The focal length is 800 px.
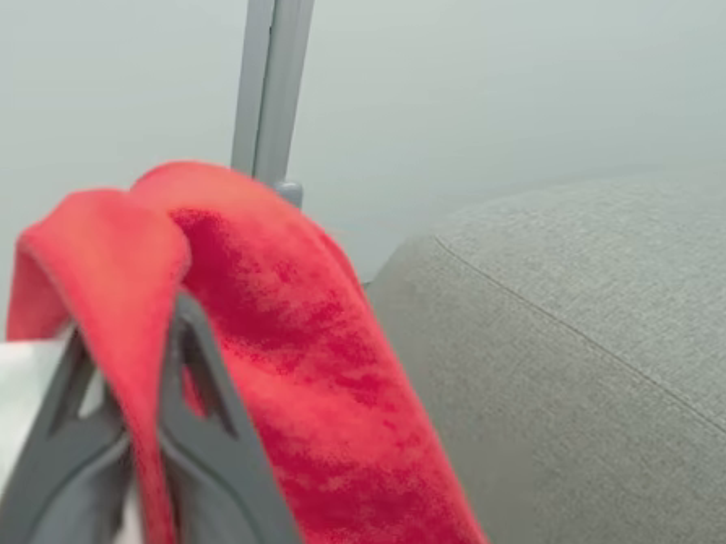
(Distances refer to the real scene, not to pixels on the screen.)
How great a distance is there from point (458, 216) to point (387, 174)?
14.03 inches

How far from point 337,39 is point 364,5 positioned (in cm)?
4.4

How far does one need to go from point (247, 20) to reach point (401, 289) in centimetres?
33.8

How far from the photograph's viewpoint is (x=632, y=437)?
0.489m

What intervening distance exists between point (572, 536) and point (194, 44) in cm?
52.7

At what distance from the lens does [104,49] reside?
0.705 metres

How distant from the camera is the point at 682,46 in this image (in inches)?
48.11

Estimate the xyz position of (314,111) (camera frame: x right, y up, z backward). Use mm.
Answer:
(-52, 174, -892)

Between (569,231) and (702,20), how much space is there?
2.449 feet

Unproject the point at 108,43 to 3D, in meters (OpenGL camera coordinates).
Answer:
(-0.226, 0.212, -0.706)

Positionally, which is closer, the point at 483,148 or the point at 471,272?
the point at 471,272

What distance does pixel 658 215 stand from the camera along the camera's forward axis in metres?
0.639

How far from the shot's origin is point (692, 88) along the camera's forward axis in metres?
1.283

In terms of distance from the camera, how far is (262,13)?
2.628 ft

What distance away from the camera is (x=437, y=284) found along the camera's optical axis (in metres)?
0.603

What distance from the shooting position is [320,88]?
883 millimetres

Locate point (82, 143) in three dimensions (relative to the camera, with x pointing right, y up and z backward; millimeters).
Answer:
(-261, 124, -732)

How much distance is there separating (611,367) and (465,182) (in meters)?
0.598

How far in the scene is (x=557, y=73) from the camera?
43.25 inches
